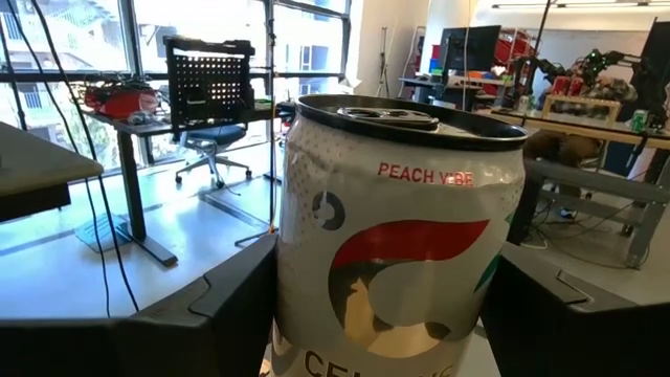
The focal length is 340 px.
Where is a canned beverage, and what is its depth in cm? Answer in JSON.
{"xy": [403, 169], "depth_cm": 6.6}
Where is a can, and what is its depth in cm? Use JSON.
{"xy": [639, 122], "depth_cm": 212.5}
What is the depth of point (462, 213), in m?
0.07
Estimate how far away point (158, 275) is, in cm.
183.3
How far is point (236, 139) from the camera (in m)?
2.85
